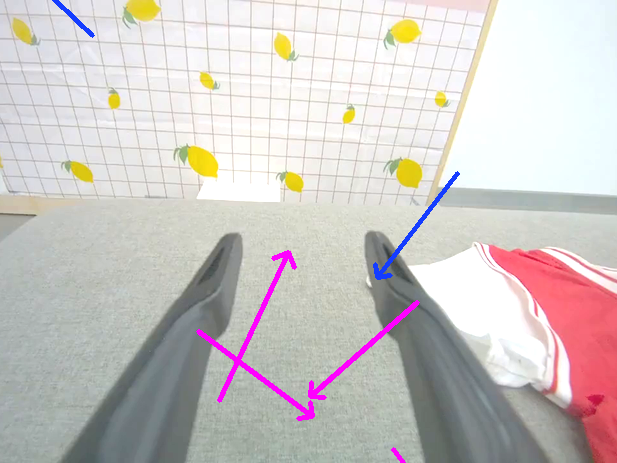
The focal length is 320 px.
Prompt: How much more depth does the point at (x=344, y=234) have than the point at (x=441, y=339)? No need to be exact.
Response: 26 cm

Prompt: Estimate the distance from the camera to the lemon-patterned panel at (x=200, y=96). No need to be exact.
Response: 74 cm

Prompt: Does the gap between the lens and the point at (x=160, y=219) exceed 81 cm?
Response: No

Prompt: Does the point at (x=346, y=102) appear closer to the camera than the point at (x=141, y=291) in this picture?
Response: No

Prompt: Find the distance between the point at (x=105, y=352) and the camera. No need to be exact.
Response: 20 cm

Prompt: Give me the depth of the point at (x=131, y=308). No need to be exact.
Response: 23 cm

